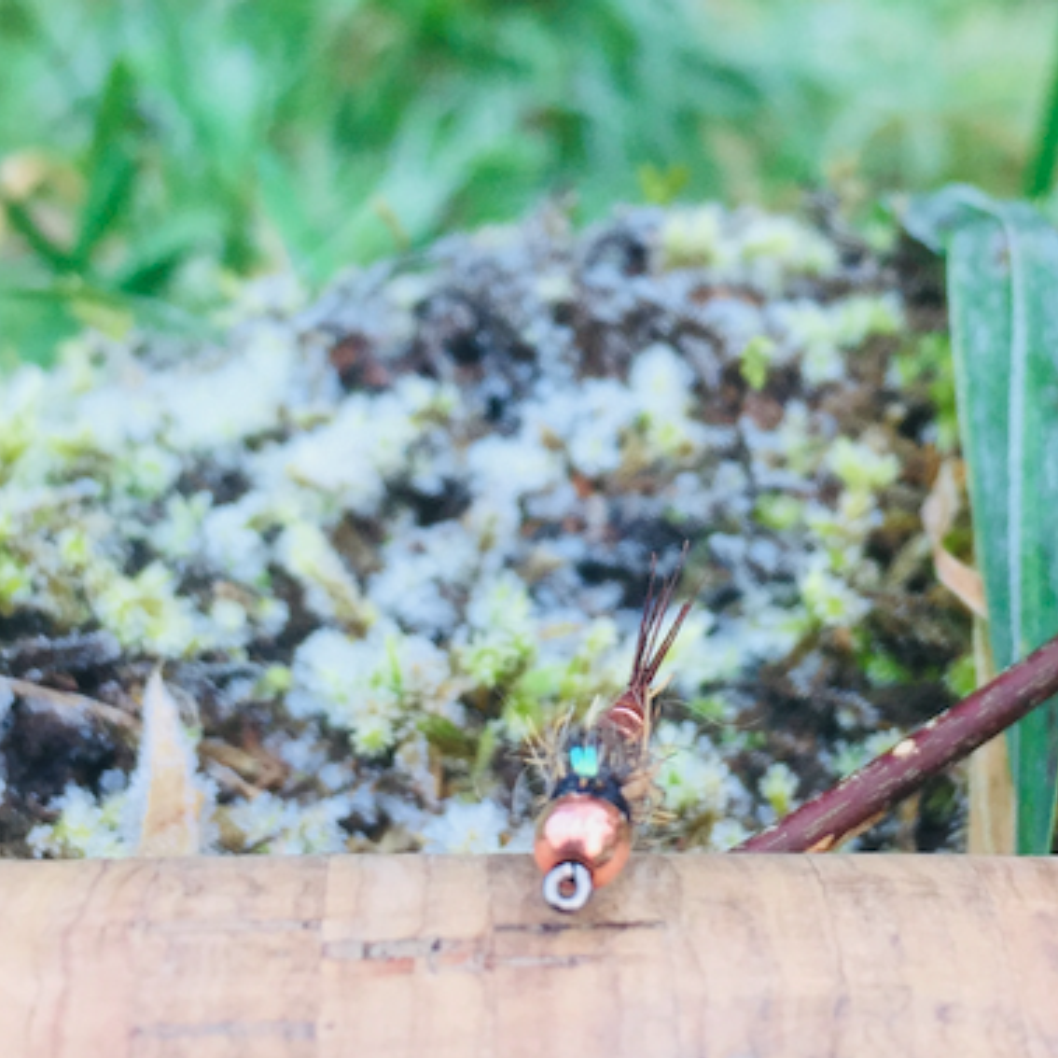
I'm curious how wide the fly fishing fly is. (Unit: cm) Approx. 0.4 cm.
Estimate how far the fly fishing fly @ column 605, row 768 lies from the green foliage @ column 1020, row 446 in the physical scene. (Unit: cm) Approx. 3.0 cm.
Which one is deeper in the image, the green foliage @ column 1020, row 446 or the copper bead head? The green foliage.
